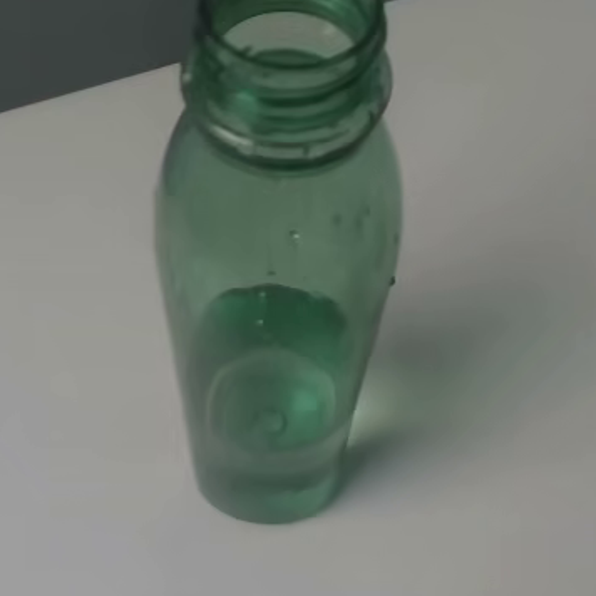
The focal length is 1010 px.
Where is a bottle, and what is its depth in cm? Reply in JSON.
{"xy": [280, 186], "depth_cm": 22.5}
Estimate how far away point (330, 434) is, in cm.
31.9
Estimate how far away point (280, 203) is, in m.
0.229
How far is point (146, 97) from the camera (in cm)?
47.7
